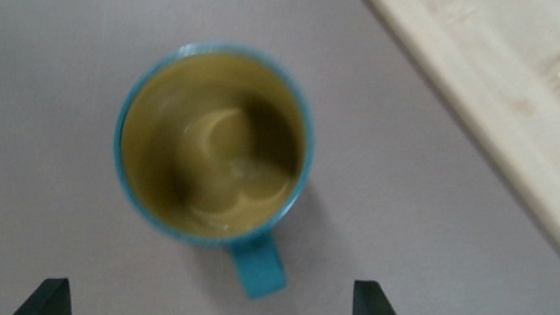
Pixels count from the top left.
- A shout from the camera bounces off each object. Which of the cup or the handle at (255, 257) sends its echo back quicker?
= the handle
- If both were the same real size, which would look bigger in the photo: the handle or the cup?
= the handle
